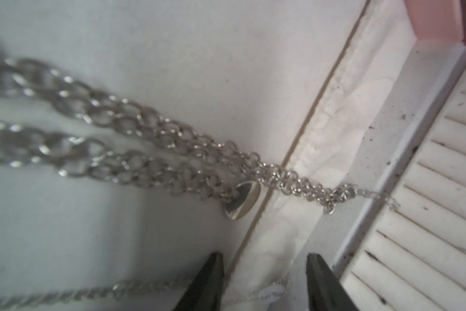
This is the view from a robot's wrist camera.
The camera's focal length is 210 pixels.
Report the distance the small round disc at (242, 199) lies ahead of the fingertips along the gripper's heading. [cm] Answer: 0.8 centimetres
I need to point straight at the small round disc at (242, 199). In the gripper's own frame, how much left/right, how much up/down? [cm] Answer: left 0.8 centimetres, up 2.1 centimetres
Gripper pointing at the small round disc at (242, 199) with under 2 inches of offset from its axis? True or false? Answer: true
